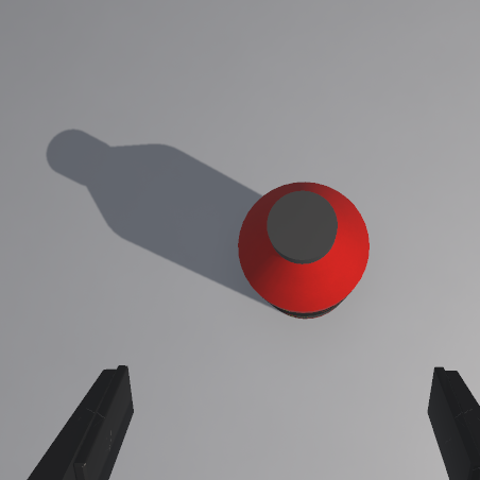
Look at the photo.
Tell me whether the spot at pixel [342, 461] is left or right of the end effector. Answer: Compared with the jaws, the spot at pixel [342, 461] is off to the right.
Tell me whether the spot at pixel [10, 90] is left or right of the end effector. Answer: Compared with the jaws, the spot at pixel [10, 90] is off to the left.
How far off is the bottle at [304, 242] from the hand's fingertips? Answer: Right now, the bottle at [304, 242] is 9.8 cm from the gripper tips.
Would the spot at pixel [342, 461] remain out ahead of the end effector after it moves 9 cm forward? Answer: yep
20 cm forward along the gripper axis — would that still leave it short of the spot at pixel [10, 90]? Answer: yep
